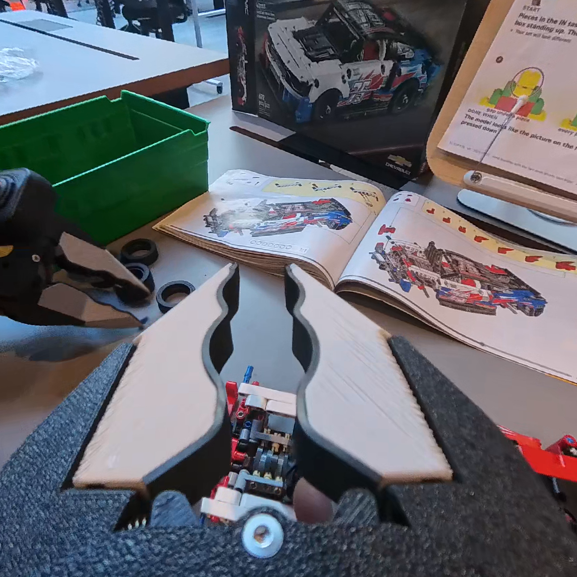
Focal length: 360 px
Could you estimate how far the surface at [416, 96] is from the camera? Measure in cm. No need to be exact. ~53 cm
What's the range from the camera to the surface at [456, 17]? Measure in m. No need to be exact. ~0.45 m
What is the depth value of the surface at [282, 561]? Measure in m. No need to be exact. ~0.05 m
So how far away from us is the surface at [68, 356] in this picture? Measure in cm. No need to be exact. ~33 cm
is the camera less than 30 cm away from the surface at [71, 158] no
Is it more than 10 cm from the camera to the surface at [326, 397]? no
